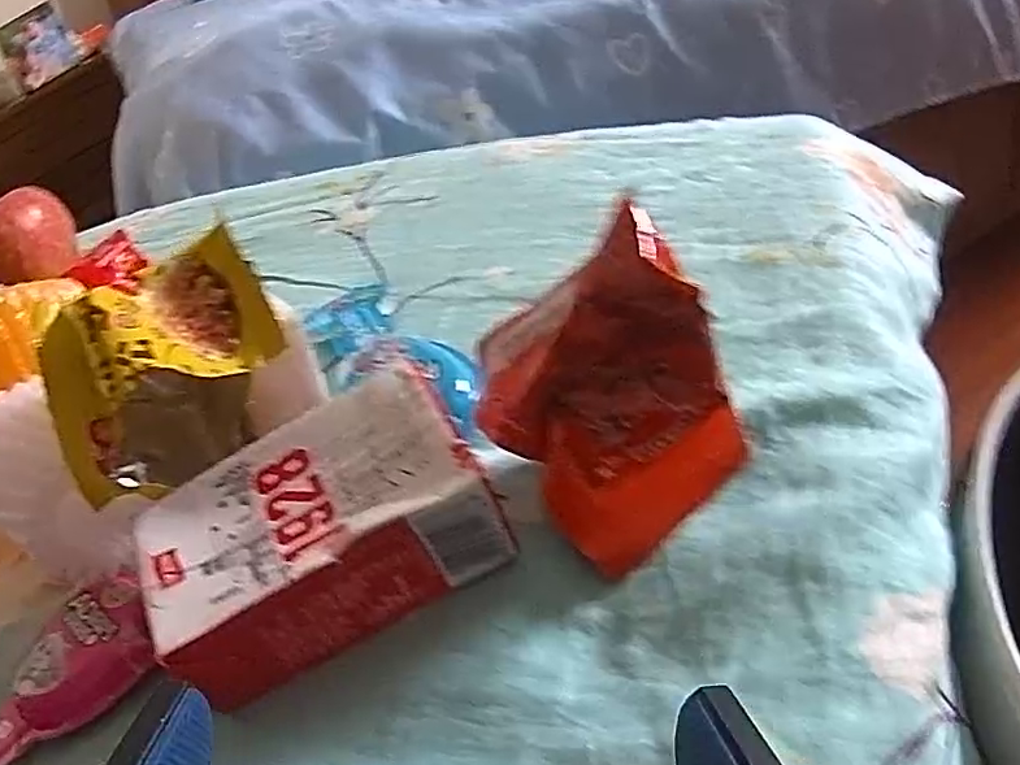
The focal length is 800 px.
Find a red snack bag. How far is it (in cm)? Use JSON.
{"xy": [603, 381], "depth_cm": 18.7}
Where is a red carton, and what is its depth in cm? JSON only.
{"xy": [357, 509], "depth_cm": 17.7}
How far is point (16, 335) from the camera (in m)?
0.23
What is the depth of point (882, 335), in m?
0.21
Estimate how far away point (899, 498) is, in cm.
16.6
